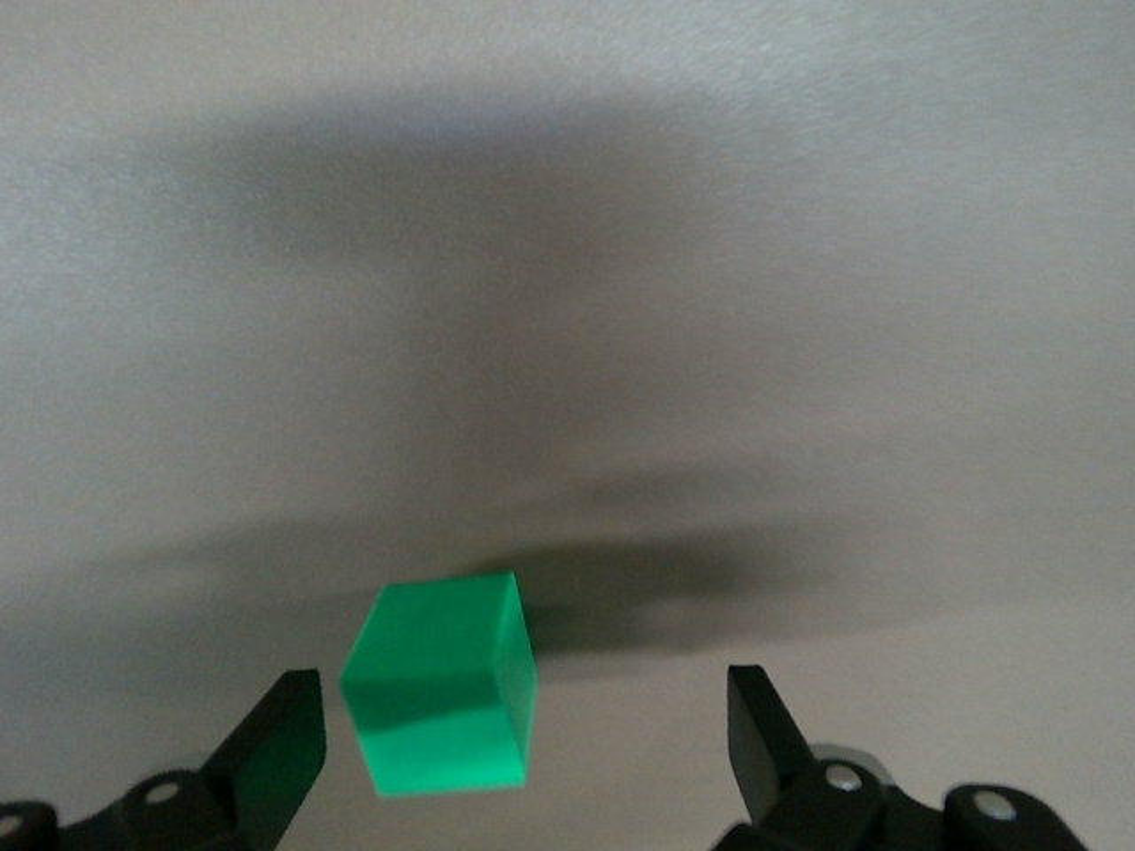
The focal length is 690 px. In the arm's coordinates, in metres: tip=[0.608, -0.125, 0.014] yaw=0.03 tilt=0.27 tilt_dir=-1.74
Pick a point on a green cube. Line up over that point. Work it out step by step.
Green cube: at (438, 674)
Where the gripper would land: (526, 678)
Error right in the image ≈ -0.018 m
Error up in the image ≈ 0.011 m
Image right, in the arm's axes = (cos(yaw), sin(yaw)) = (cos(0.03), sin(0.03)) = (1.000, 0.030)
Image up, in the arm's axes = (-sin(yaw), cos(yaw)) = (-0.030, 1.000)
Move = error right * image right + error up * image up = -0.018 * (1.000, 0.030) + 0.011 * (-0.030, 1.000) = (-0.018, 0.010) m
Goal = tip + move = (0.608, -0.125) + (-0.018, 0.010) = (0.590, -0.115) m
Length of the move = sqrt((-0.018)^2 + 0.010^2) = 0.021 m
Lined up already (within 0.02 m)? 0.021 >= 0.02, so no
